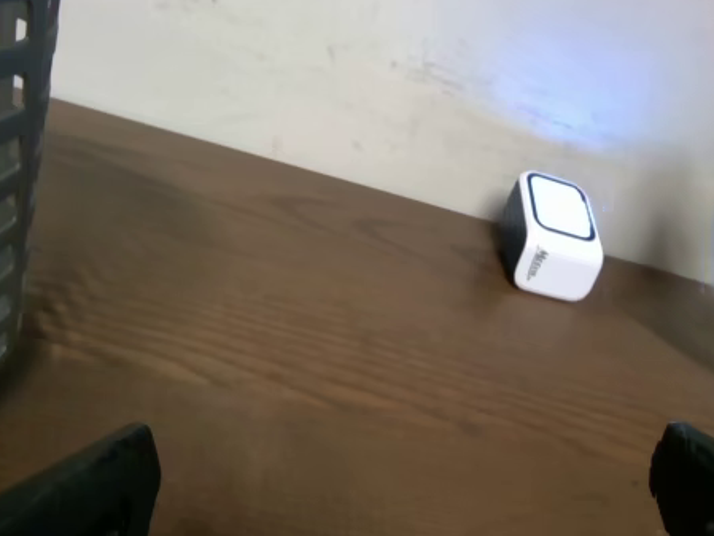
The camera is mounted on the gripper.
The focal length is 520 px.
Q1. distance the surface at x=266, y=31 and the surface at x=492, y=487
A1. 45.2 centimeters.

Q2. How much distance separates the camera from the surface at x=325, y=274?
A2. 43.0 centimeters.

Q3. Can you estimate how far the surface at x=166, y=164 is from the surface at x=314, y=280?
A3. 19.8 centimeters.

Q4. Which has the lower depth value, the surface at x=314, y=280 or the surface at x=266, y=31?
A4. The surface at x=314, y=280.

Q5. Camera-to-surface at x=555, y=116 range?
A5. 55.3 centimeters.

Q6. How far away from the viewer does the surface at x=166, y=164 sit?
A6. 50.2 centimeters.

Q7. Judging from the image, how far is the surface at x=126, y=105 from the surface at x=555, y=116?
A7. 45.6 centimeters.

